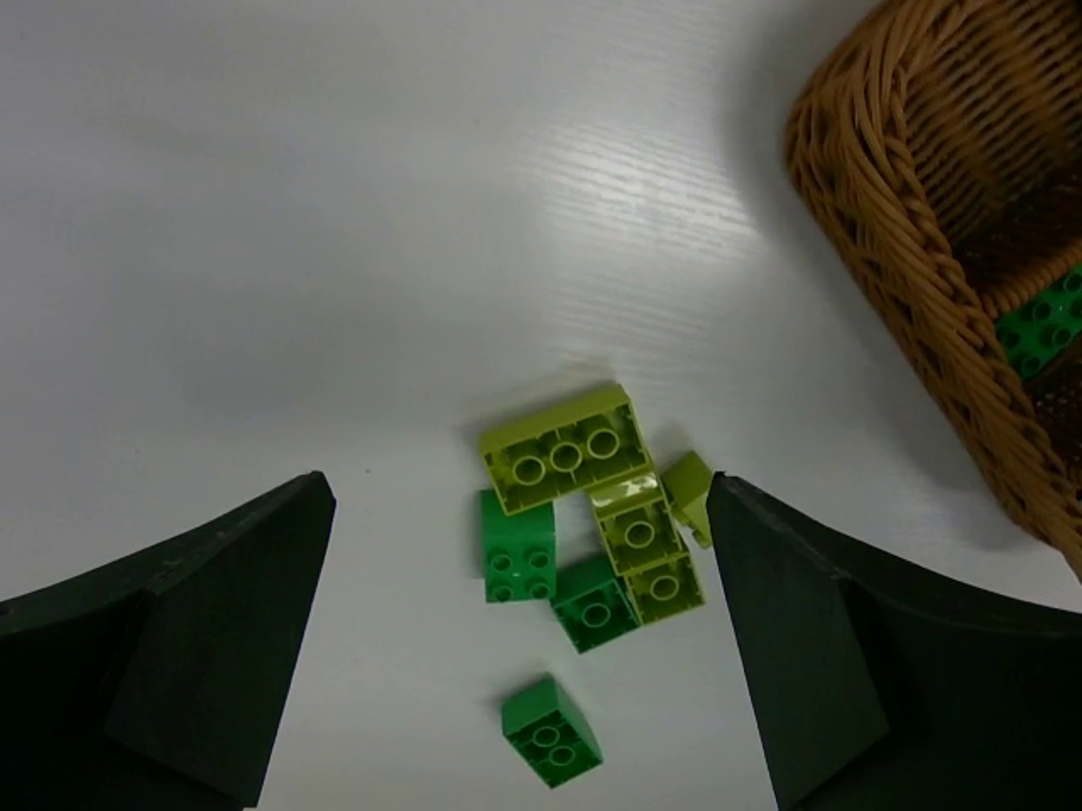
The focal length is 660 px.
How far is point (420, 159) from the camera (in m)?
0.24
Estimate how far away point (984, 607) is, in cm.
7.3
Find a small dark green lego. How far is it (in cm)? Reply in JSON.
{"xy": [546, 727], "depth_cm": 32.1}
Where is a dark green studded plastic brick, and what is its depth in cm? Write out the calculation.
Position in the image: (592, 607)
Opposite edges: (573, 564), (609, 641)
Apparent size = √((609 - 573)² + (641 - 564)²) = 85 px
Actual size ≈ 3.8 cm
Depth = focal length · actual size / apparent size = 660 · 3.8 / 85 = 29.5 cm
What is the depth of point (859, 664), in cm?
8.0
